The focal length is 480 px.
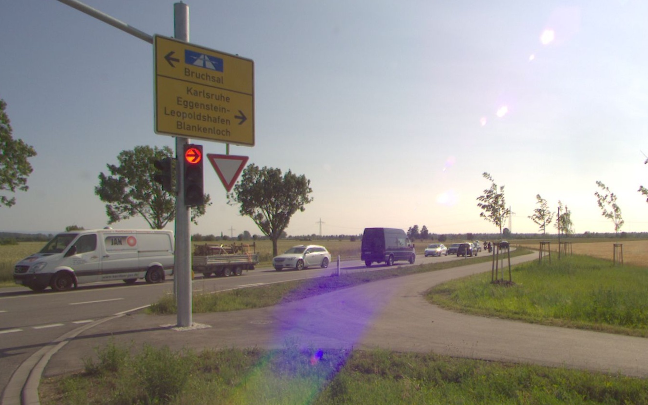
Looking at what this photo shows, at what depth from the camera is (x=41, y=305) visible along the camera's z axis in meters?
13.4

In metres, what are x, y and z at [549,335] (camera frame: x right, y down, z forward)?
(4.50, 2.54, 8.90)

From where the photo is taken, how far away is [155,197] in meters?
42.1

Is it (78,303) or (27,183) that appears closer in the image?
(78,303)

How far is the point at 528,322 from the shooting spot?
1052 centimetres

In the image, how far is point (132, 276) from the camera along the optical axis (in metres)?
20.6

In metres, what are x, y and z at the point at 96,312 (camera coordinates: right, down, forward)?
(-5.27, 2.50, 11.62)

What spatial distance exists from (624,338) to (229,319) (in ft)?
27.1

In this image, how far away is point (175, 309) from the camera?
11.7 m

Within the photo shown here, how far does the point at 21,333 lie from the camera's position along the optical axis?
8.93m

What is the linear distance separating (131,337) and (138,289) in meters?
10.4

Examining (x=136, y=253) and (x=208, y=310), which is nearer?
(x=208, y=310)

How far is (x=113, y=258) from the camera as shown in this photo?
788 inches

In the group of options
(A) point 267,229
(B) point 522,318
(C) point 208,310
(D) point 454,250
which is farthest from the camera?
(D) point 454,250

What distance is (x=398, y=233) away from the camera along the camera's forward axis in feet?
110

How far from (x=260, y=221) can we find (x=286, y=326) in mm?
42128

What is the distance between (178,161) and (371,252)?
59.3ft

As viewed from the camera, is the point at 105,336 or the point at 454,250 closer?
the point at 105,336

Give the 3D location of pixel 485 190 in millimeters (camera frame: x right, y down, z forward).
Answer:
(7320, -534, 21019)

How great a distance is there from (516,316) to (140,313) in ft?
29.5

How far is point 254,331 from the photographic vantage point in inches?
363

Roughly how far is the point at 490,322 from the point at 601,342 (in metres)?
2.62

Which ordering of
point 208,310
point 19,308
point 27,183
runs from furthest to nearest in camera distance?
1. point 27,183
2. point 19,308
3. point 208,310
